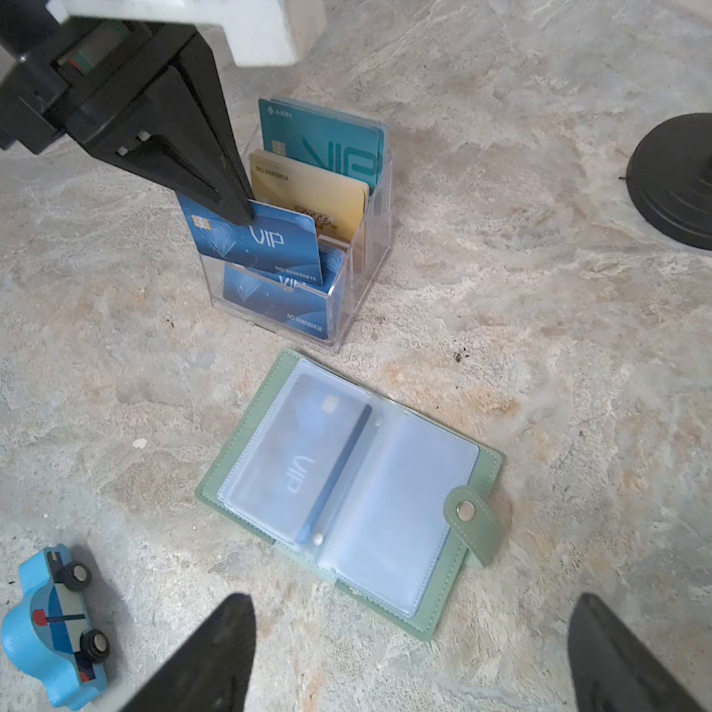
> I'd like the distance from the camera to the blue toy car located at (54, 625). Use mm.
229 mm or so.
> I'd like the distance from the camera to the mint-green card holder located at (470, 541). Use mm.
233 mm or so.
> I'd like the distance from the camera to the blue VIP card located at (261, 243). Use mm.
272 mm or so.
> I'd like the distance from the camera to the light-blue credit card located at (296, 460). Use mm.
274 mm or so.
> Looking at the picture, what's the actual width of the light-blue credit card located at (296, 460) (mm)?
It's about 55 mm across.
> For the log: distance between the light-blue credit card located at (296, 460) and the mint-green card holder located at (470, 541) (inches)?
That's roughly 4.4 in.
